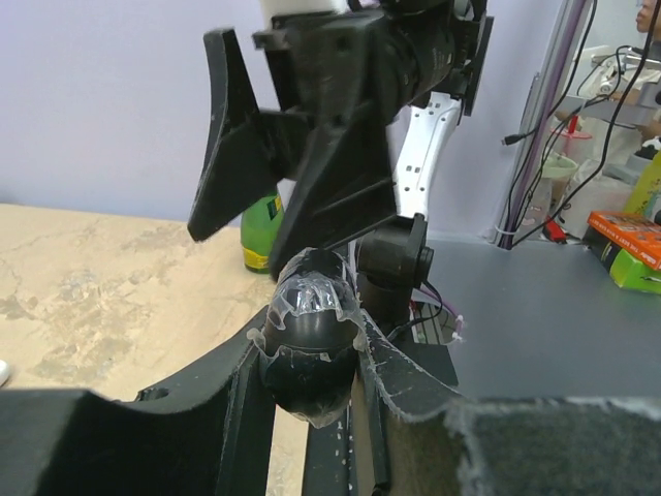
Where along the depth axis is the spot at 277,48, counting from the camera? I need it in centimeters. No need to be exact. The spot at 277,48 has a depth from the camera of 22 centimeters.
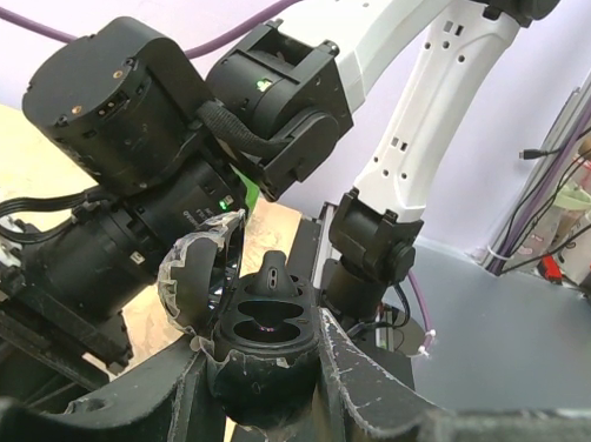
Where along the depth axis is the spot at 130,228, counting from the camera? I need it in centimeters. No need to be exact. The spot at 130,228 has a depth from the camera of 24 centimeters.
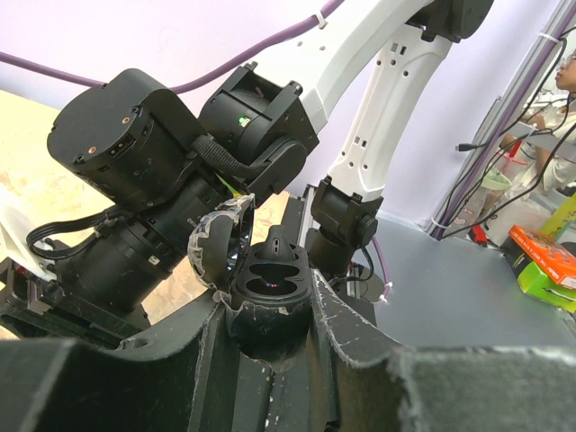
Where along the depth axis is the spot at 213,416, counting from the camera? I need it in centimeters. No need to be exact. The spot at 213,416 has a depth from the camera of 8 centimeters.
